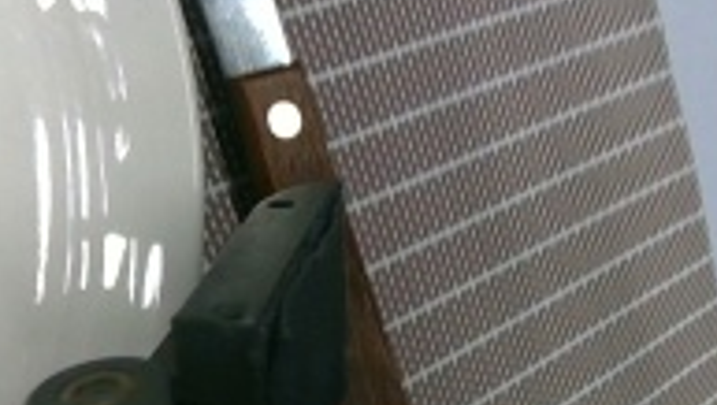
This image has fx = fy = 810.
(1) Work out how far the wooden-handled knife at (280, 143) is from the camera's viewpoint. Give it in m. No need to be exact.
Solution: roughly 0.14 m
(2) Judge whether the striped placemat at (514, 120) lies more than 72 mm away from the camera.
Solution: yes
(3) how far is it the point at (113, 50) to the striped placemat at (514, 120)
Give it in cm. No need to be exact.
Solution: roughly 9 cm
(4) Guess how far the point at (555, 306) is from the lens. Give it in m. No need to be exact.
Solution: roughly 0.18 m
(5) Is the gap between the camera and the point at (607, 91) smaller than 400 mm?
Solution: yes
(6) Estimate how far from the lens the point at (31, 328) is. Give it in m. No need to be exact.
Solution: roughly 0.10 m
